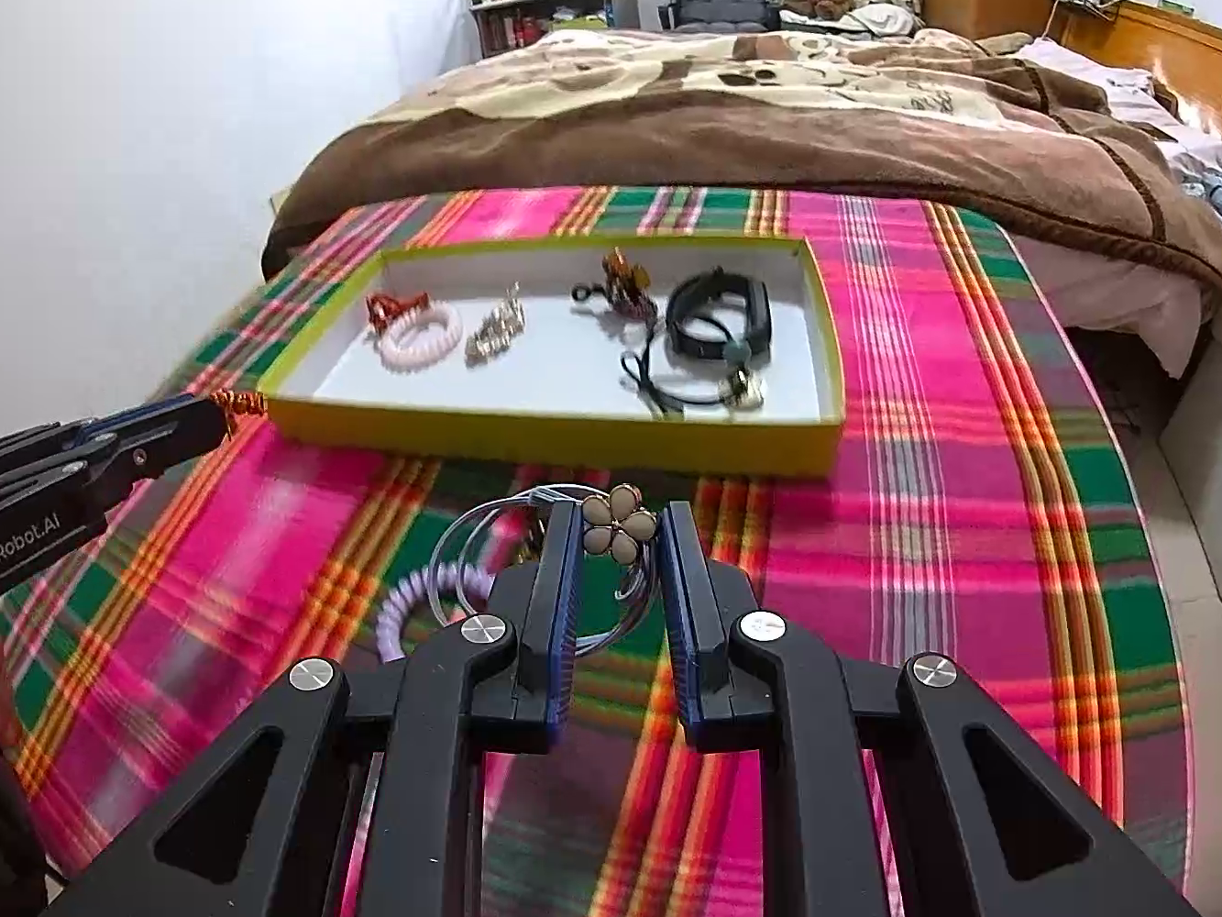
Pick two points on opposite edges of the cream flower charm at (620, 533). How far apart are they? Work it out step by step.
Actual size ≈ 1.6 cm
Edges: (606, 495), (631, 564)
Size in the image = √((631 − 606)² + (564 − 495)²) = 73 px
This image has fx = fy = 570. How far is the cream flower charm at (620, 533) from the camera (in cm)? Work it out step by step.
Depth = focal length × actual size ÷ size in the image = 570 × 1.6 ÷ 73 = 12.5 cm
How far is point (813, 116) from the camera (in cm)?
79.0
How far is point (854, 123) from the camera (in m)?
0.76
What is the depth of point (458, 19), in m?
2.21
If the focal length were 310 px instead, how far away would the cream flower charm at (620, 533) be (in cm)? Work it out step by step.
Depth = focal length × actual size ÷ size in the image = 310 × 1.6 ÷ 73 = 6.8 cm
